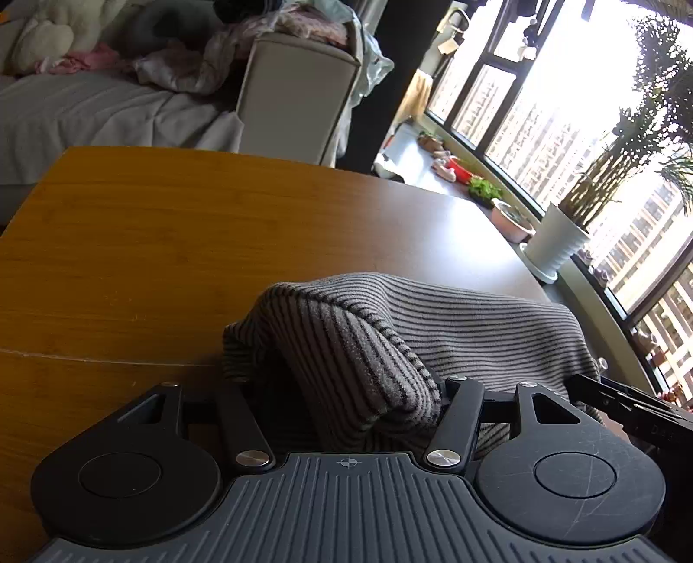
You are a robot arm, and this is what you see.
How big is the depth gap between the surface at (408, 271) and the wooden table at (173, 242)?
7.8 centimetres.
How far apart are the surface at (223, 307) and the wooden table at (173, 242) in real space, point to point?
7.1 centimetres.
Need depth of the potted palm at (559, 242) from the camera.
151.8 centimetres.
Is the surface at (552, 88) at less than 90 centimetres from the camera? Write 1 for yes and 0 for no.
0
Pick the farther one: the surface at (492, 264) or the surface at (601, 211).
The surface at (601, 211).
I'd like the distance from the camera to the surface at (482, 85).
262.4 centimetres.
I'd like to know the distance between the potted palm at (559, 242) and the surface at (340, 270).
174.3 centimetres.
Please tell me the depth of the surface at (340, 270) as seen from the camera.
25.9 centimetres.
